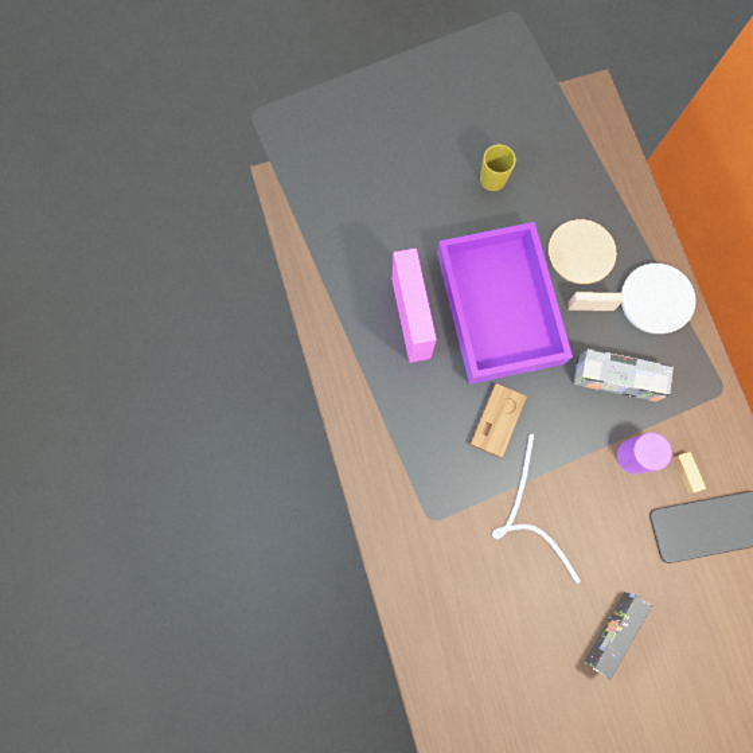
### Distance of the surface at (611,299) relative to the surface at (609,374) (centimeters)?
10

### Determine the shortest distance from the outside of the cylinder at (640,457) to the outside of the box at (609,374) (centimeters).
6

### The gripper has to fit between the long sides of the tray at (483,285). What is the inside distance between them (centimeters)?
12

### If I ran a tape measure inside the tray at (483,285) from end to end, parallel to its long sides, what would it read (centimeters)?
18

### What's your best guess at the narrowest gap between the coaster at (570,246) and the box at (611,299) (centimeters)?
3

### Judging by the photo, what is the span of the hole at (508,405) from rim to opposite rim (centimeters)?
2

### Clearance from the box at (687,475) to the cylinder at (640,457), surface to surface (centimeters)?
3

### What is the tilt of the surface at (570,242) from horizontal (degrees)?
0

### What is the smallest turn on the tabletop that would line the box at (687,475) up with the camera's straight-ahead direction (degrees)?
18

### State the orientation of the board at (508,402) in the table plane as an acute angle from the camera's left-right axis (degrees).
66

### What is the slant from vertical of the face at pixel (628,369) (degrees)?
90

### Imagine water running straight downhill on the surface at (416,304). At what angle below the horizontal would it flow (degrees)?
0

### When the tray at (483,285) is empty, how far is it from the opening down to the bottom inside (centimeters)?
3

